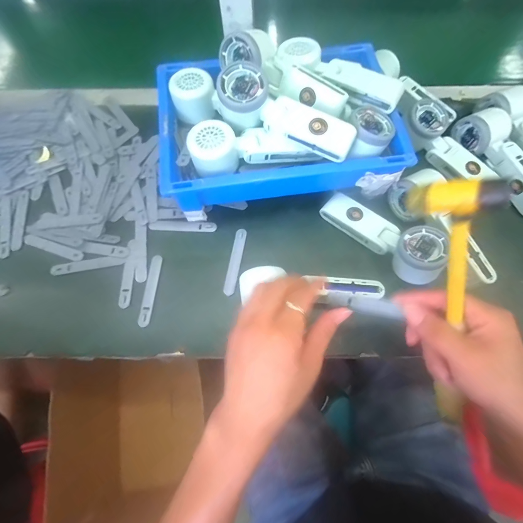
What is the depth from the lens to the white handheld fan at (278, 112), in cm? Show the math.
Edge pixels: (216, 83), (356, 136)
Actual size parallel to the image plane ~ 17.2 cm
Size in the image = sqrt((356 - 216)**2 + (136 - 83)**2) = 150 px
Focal length ~ 300 px
Depth = focal length * actual size / size in the image = 300 * 17.2 / 150 = 34.4 cm
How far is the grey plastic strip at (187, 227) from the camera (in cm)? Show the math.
Edge pixels: (148, 224), (217, 227)
Actual size parallel to the image plane ~ 9.7 cm
Size in the image = sqrt((217 - 148)**2 + (227 - 224)**2) = 69 px
Depth = focal length * actual size / size in the image = 300 * 9.7 / 69 = 42.2 cm
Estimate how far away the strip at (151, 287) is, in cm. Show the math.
Edge pixels: (158, 255), (142, 328)
Actual size parallel to the image plane ~ 9.7 cm
Size in the image = sqrt((158 - 142)**2 + (328 - 255)**2) = 75 px
Depth = focal length * actual size / size in the image = 300 * 9.7 / 75 = 38.8 cm
